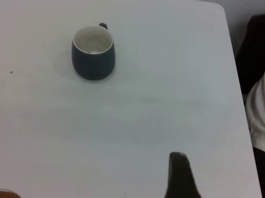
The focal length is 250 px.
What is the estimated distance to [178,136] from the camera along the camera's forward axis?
0.503 m

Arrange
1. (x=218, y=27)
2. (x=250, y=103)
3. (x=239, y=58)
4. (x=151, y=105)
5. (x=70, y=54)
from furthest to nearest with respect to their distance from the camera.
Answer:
(x=239, y=58) → (x=250, y=103) → (x=218, y=27) → (x=70, y=54) → (x=151, y=105)

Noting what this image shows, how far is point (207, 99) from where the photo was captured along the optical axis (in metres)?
0.555

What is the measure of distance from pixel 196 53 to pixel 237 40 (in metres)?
0.429

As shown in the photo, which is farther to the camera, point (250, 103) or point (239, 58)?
point (239, 58)

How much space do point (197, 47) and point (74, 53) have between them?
1.008ft

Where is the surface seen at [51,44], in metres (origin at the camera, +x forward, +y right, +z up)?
(0.594, -0.184, 0.134)

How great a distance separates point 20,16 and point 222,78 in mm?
512

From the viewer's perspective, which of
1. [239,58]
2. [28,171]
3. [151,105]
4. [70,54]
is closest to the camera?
[28,171]

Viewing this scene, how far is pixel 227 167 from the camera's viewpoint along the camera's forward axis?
1.573 ft

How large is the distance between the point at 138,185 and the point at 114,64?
261 millimetres

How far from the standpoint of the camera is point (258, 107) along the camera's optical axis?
698 mm

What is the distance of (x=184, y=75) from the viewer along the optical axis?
1.910 ft

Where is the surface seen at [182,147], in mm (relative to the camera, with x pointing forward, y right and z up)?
(492, 102, -91)

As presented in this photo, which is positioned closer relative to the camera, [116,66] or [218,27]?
[116,66]

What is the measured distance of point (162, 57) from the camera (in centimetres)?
60.3

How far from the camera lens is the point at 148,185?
45.0cm

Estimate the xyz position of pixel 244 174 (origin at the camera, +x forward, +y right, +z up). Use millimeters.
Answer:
(476, 214, -138)

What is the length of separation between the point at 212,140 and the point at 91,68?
11.16 inches

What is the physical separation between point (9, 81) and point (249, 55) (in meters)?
0.790

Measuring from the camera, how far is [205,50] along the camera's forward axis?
62.6 cm

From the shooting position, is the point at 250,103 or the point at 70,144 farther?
the point at 250,103

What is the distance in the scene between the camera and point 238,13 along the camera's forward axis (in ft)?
2.780
